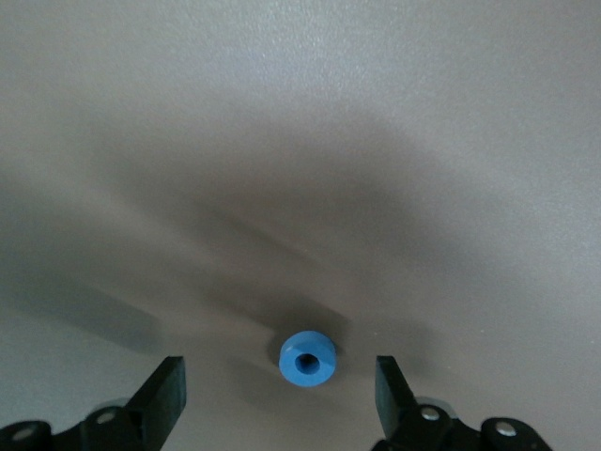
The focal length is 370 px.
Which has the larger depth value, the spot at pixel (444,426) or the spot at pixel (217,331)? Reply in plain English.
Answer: Between the spot at pixel (444,426) and the spot at pixel (217,331), the object deeper in the scene is the spot at pixel (217,331).
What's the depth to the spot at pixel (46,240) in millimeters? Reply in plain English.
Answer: The z-distance from the camera to the spot at pixel (46,240) is 148 millimeters.
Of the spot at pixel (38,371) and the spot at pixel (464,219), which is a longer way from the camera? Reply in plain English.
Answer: Checking the spot at pixel (38,371) against the spot at pixel (464,219), the farther from the camera turns out to be the spot at pixel (38,371).
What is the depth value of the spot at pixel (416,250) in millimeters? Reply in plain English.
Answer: The spot at pixel (416,250) appears at a camera distance of 150 millimeters.
